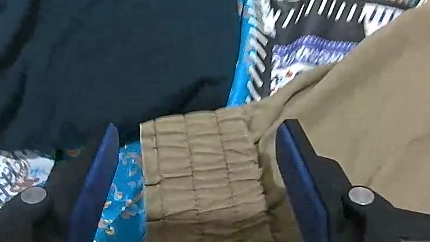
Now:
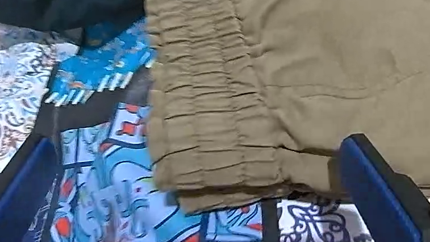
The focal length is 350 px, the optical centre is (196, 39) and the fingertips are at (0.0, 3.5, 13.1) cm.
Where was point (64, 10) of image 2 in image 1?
[32, 129]
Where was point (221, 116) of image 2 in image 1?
out of view
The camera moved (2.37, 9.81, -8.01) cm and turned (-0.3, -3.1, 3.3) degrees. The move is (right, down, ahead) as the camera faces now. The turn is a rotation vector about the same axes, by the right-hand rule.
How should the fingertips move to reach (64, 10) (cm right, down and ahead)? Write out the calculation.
Same point in image 1: (32, 129)
Lens distortion: too large to triangulate
Depth by eye ≈ 31.5 cm
Right of the camera ≈ -12.6 cm
Down from the camera ≈ -2.8 cm
From the fingertips = (right, down, depth) − fingertips = (-12.6, -2.8, 31.5) − (0.0, 3.5, 13.1) = (-12.6, -6.3, 18.4) cm
Would closing now pinch that exact spot? no
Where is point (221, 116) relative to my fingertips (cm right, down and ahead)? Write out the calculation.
Same point in image 1: out of view, so can't triangulate
Depth by eye ≈ 14.4 cm
Right of the camera = (x − centre x) × depth ÷ focal length = (221 − 196) × 14.4 ÷ 350 = 1.0 cm
Down from the camera = (y − centre y) × depth ÷ focal length = (116 − 39) × 14.4 ÷ 350 = 3.2 cm
From the fingertips = (right, down, depth) − fingertips = (1.0, 3.2, 14.4) − (0.0, 3.5, 13.1) = (1.0, -0.3, 1.3) cm
Would closing now pinch that exact spot? maybe
